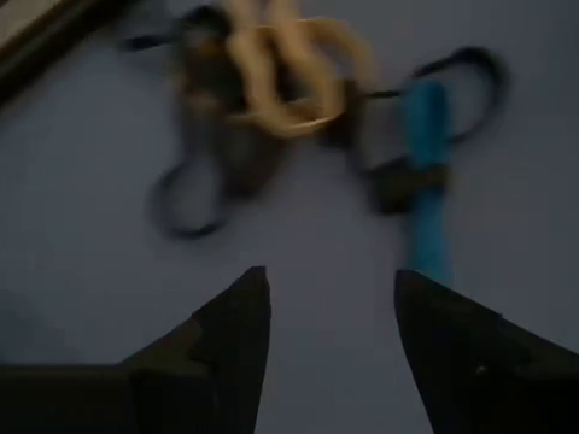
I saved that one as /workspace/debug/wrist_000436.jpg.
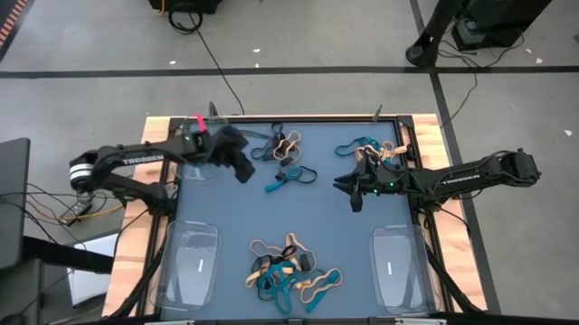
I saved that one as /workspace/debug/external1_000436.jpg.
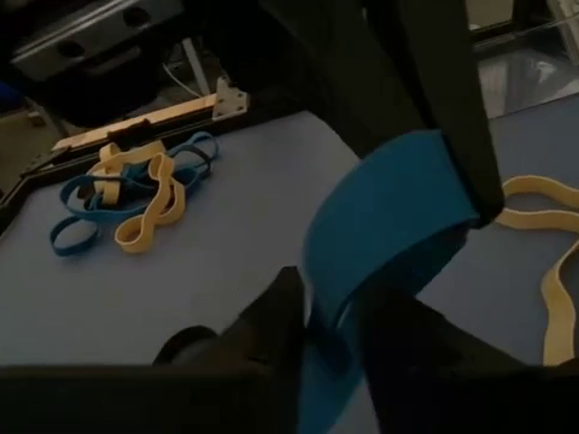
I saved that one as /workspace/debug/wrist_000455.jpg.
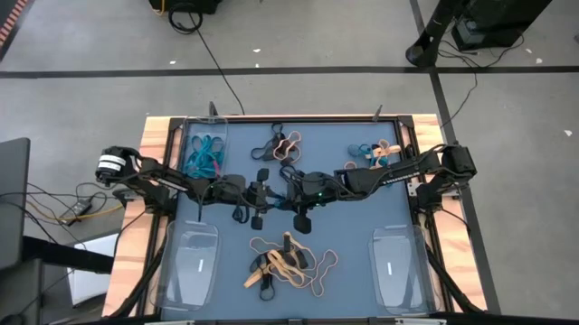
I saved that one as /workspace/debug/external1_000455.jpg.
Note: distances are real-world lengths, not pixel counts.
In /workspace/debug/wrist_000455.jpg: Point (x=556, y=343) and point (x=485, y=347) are 18 cm apart.
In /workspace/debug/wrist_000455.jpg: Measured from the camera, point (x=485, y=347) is 6 cm away.
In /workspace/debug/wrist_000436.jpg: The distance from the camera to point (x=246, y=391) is 8 cm.
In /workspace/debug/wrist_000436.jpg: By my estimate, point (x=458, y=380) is 7 cm from the camera.
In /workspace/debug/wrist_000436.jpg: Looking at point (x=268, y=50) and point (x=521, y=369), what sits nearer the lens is point (x=521, y=369).
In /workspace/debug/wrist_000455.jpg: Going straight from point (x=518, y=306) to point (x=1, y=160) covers 380 cm.
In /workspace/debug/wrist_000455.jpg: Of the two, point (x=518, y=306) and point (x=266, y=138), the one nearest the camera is point (x=518, y=306).
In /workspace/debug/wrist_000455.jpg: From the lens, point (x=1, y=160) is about 313 cm away.
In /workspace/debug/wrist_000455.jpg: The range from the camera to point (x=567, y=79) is 42 cm.
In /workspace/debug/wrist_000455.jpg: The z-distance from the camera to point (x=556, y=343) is 20 cm.
